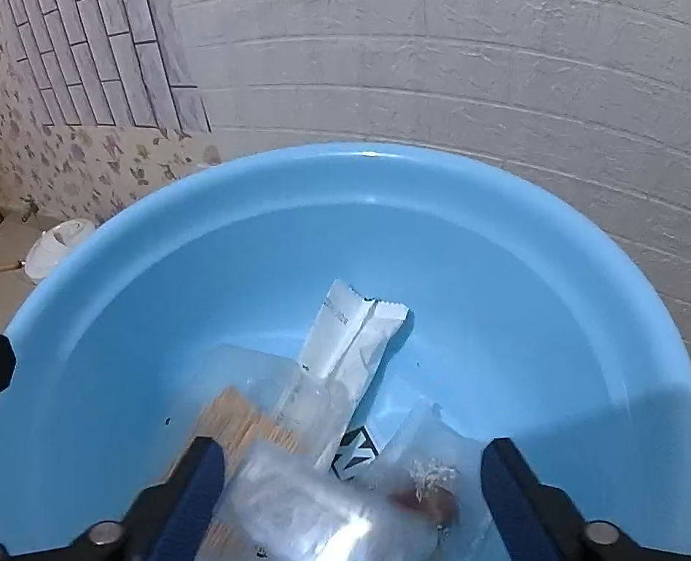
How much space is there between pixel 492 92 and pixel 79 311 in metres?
0.486

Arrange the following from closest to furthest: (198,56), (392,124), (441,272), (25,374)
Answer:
(25,374), (441,272), (392,124), (198,56)

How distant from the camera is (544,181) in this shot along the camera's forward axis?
0.526 meters

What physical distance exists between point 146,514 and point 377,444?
13.6 centimetres

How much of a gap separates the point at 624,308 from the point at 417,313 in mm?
106

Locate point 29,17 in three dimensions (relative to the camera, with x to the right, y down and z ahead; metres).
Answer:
(-0.711, -0.623, 0.691)

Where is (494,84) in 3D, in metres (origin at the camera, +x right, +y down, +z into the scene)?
(0.173, -0.236, 0.472)

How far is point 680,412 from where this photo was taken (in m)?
0.103

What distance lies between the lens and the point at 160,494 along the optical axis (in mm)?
81

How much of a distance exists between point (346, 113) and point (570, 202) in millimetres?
326

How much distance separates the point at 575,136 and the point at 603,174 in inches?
2.37

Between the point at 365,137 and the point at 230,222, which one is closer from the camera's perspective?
the point at 230,222

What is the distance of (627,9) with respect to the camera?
330mm

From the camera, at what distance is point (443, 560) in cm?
14.7

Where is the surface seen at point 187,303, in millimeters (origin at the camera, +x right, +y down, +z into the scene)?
(-79, 10, 213)

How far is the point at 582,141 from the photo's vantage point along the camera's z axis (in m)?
0.464

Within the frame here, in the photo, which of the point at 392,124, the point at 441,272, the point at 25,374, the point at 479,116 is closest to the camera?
the point at 25,374

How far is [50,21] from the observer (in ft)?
2.239

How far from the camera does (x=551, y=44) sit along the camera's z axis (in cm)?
40.5

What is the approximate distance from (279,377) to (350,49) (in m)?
0.472

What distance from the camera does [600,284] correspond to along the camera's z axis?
0.149 metres

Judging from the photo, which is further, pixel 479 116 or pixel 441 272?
pixel 479 116
